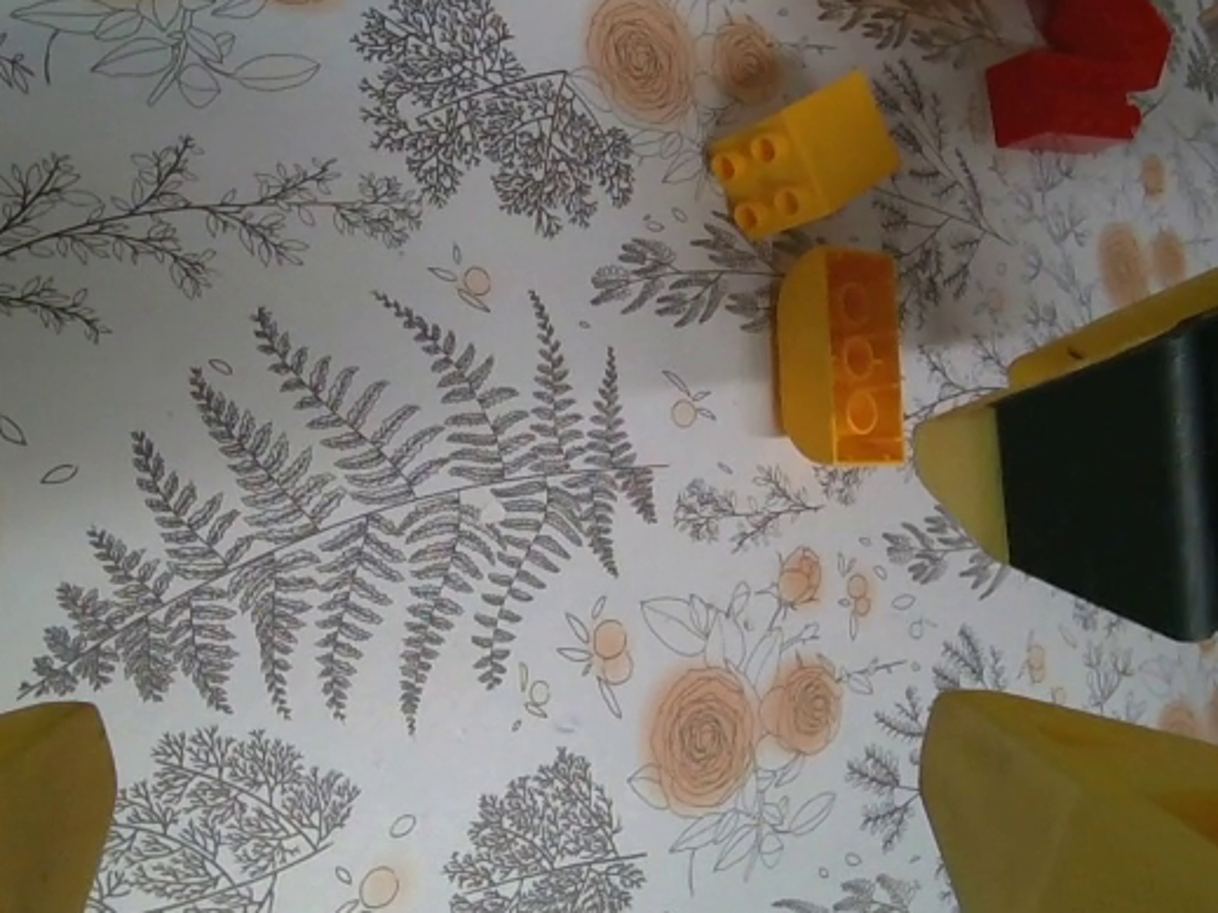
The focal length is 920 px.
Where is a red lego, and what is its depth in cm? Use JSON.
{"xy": [1057, 102], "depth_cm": 33.8}
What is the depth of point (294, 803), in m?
0.198
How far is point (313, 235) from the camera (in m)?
0.212
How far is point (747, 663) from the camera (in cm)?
26.5
